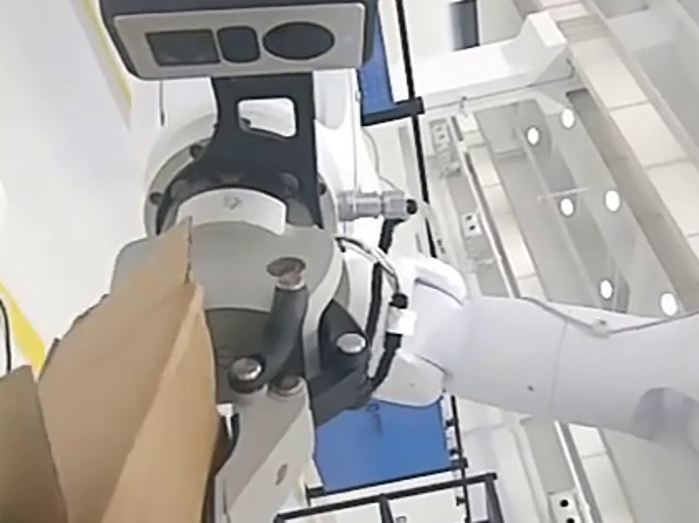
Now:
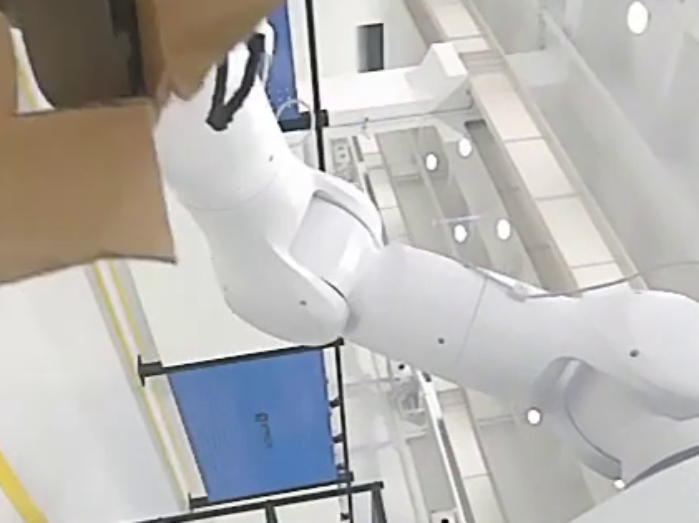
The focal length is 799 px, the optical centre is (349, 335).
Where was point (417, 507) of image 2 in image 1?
[534, 488]
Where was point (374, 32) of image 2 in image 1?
[467, 8]
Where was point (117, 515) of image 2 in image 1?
hidden
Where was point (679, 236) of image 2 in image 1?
out of view
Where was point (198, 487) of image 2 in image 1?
[313, 477]
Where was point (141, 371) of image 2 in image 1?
hidden
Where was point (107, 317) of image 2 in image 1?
hidden
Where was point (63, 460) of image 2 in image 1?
hidden
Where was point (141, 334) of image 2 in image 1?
hidden
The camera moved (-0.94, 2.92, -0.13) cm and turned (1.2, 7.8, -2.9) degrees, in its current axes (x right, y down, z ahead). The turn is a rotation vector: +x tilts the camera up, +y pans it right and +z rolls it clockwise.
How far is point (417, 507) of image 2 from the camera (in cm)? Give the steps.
Same point in image 1: (534, 488)
Lens distortion: small
Corrected for the turn = (534, 488) rotated by (-1.2, -7.8, 2.9) degrees = (415, 508)
Shift in x = 415 − 417 = -2 px, too small to triangulate
Depth ≈ 544.3 cm
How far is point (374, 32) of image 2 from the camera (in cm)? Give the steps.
Same point in image 1: (467, 8)
Lens distortion: small
Corrected for the turn = (467, 8) rotated by (-1.2, -7.8, 2.9) degrees = (372, 35)
Shift in y = 35 − 32 = 3 px, too small to triangulate
Depth ≈ 693.6 cm
